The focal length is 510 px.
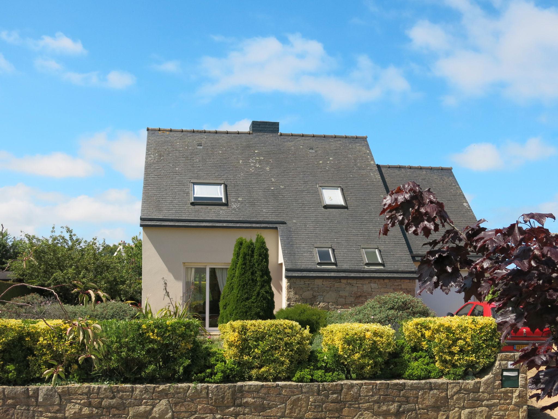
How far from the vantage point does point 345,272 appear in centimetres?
1359

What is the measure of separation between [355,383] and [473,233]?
458 cm

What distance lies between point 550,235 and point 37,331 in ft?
23.1

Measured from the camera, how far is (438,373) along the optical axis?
840 cm

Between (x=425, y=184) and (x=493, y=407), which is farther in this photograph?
(x=425, y=184)

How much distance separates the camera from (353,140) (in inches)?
739

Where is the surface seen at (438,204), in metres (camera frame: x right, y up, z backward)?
(1.36, 0.04, -4.35)

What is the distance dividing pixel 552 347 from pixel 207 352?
527cm

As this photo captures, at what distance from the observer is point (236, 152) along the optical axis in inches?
674

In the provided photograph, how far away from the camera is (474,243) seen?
13.6 ft

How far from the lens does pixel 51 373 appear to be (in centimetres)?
754

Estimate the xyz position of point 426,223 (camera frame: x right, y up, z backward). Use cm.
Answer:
(125, -12, -432)

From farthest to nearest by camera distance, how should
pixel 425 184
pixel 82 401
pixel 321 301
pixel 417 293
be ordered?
pixel 425 184, pixel 321 301, pixel 82 401, pixel 417 293

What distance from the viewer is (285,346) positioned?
317 inches

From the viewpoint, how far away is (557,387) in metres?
3.47

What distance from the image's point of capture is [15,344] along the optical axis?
25.2 ft

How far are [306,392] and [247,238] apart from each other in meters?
6.99

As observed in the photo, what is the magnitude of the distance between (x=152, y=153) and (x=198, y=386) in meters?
10.2

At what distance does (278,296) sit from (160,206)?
418 centimetres

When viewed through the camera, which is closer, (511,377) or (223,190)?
(511,377)

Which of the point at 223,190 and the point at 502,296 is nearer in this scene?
the point at 502,296

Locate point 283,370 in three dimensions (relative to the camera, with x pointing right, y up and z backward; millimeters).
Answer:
(74, -2514, -7977)

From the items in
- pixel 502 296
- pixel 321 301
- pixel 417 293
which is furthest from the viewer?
pixel 321 301
